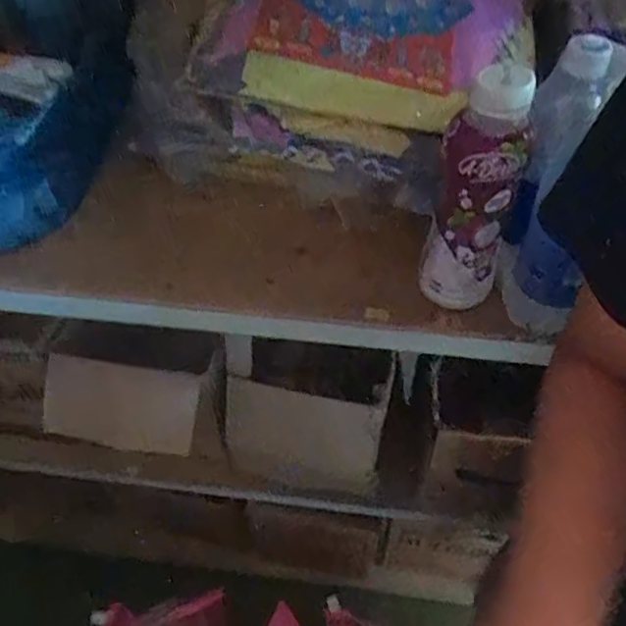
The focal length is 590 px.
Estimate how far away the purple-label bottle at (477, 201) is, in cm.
45.6
